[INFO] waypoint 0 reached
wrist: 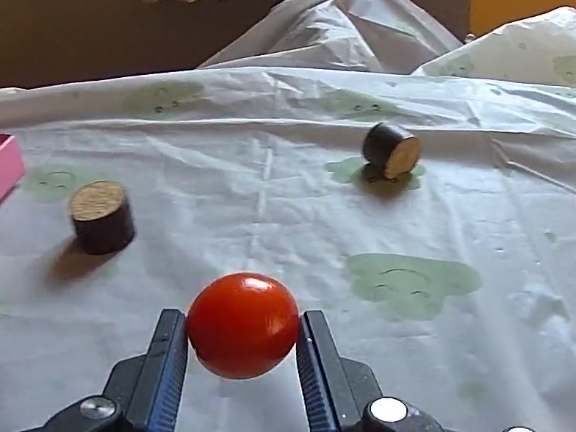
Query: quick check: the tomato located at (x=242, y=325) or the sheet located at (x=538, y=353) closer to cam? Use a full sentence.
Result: Checking the tomato located at (x=242, y=325) against the sheet located at (x=538, y=353), the one with less depth is the tomato.
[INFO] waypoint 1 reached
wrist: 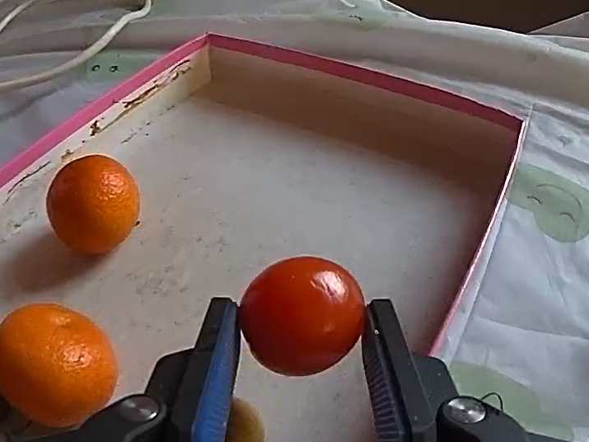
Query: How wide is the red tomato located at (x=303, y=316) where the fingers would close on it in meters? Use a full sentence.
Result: To fit around the red tomato located at (x=303, y=316), the fingers should spread 0.030 m.
